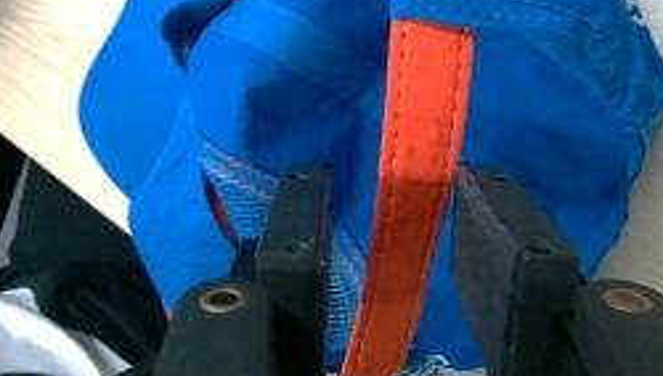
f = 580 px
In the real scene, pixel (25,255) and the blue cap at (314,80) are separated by 37.1 centimeters, point to point.
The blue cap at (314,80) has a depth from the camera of 15.4 centimeters.
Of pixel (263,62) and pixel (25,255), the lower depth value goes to pixel (263,62).
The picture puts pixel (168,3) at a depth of 26.3 centimeters.
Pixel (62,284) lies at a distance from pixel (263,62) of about 24.0 centimeters.
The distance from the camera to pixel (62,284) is 32.9 centimeters.
